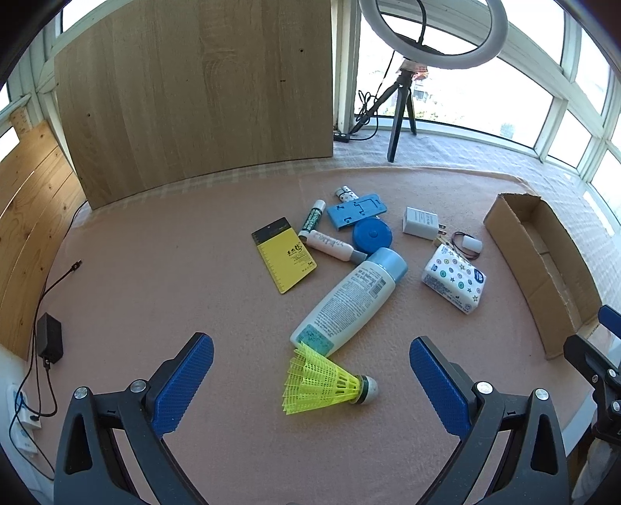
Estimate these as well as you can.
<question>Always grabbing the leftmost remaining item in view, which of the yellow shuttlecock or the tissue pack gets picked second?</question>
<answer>the tissue pack</answer>
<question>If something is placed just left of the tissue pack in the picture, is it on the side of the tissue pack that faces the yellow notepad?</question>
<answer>yes</answer>
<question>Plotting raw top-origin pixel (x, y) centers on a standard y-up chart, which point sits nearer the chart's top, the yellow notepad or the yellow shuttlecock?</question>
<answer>the yellow shuttlecock</answer>
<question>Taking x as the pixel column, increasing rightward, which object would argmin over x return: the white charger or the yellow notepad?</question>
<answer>the yellow notepad</answer>
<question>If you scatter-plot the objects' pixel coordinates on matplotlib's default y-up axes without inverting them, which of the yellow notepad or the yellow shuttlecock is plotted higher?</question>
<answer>the yellow shuttlecock</answer>
